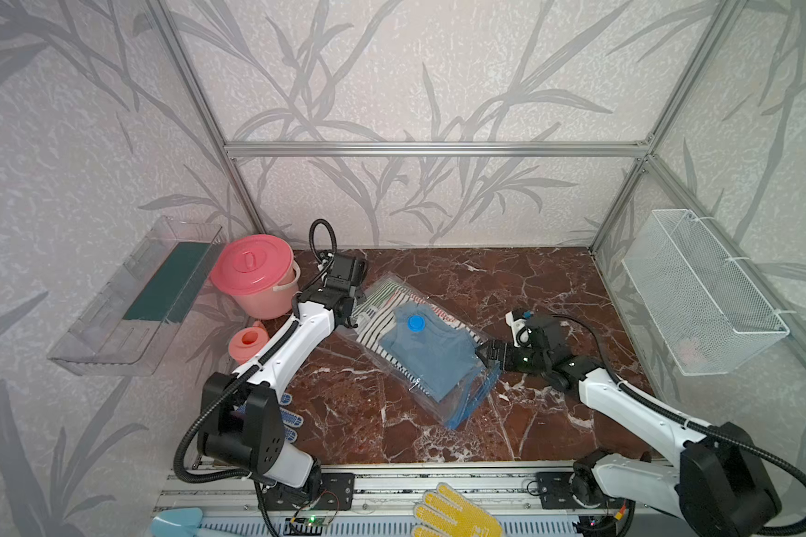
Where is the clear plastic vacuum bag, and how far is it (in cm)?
(429, 350), 91.6 cm
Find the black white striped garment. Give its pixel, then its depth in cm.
(369, 327), 98.7 cm
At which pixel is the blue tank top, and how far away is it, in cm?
(439, 356), 91.8 cm
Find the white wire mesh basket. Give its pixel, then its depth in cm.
(717, 332), 62.9 cm
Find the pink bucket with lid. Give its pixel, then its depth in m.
(261, 271), 0.915 m
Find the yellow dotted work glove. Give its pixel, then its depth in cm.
(445, 514), 71.7 cm
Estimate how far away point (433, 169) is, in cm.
103.6
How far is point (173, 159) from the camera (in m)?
0.796
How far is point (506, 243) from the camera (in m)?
1.268
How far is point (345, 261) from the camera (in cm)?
66.4
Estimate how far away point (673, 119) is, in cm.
88.0
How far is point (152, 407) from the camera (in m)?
0.734
